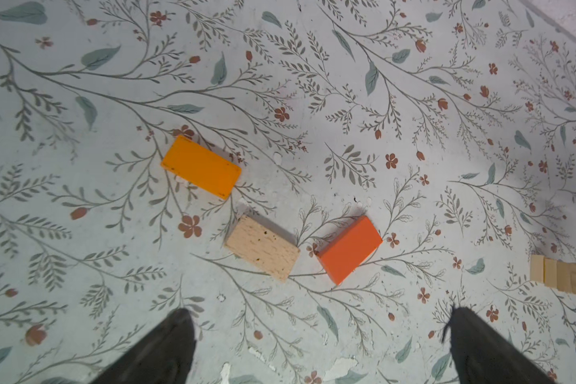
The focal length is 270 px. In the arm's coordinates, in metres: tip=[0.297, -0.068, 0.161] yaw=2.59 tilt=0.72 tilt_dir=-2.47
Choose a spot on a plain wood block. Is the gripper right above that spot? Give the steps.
Plain wood block: pixel (255, 243)
Where the gripper would land: (274, 268)
Gap right in the picture ≈ -0.016 m
Gap up in the picture ≈ 0.020 m
Picture right, in the arm's axes = (cos(yaw), sin(yaw)) = (cos(2.59), sin(2.59)) = (-0.852, 0.524)
Picture up, in the arm's axes = (-sin(yaw), cos(yaw)) = (-0.524, -0.852)
Move = gap right × picture right + gap up × picture up = -0.016 × (-0.852, 0.524) + 0.020 × (-0.524, -0.852) = (0.003, -0.025) m
Target = tip + move = (0.297, -0.068) + (0.003, -0.025) = (0.300, -0.093) m
Distance to move = √(0.003² + (-0.025)²) = 0.025 m
Lined up (within 0.02 m)? 0.025 ≥ 0.02, so no
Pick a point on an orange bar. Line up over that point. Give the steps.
Orange bar: pixel (195, 163)
Where the gripper would land: (274, 268)
Gap right in the picture ≈ -0.066 m
Gap up in the picture ≈ 0.081 m
Picture right, in the arm's axes = (cos(yaw), sin(yaw)) = (cos(2.59), sin(2.59)) = (-0.852, 0.524)
Picture up, in the arm's axes = (-sin(yaw), cos(yaw)) = (-0.524, -0.852)
Move = gap right × picture right + gap up × picture up = -0.066 × (-0.852, 0.524) + 0.081 × (-0.524, -0.852) = (0.014, -0.104) m
Target = tip + move = (0.297, -0.068) + (0.014, -0.104) = (0.311, -0.172) m
Distance to move = √(0.014² + (-0.104)²) = 0.105 m
Lined up already (within 0.02 m)? 0.105 ≥ 0.02, so no
